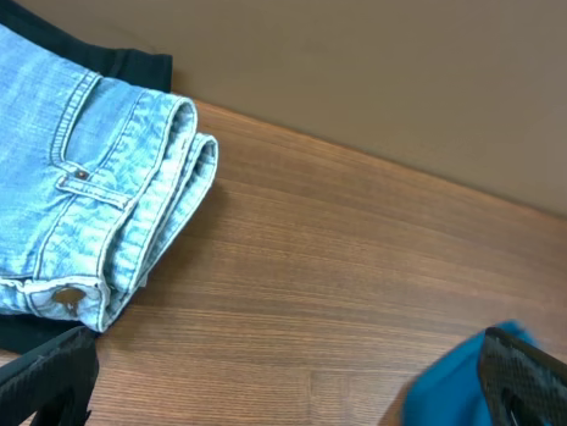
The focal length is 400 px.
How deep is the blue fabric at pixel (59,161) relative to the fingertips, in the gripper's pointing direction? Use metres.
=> That'd be 0.20 m.
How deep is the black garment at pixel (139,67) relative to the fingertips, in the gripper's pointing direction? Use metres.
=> That'd be 0.31 m.
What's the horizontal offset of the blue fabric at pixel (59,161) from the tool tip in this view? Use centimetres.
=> 17 cm left, roughly.
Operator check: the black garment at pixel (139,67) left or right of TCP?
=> My answer: left.
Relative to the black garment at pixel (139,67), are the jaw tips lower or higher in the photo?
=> In the photo, the jaw tips appear lower than the black garment at pixel (139,67).
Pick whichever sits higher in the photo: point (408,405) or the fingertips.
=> The fingertips are higher in the photo.
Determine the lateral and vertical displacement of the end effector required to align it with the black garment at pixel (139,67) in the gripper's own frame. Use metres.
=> Shift 0.14 m left and 0.03 m up.
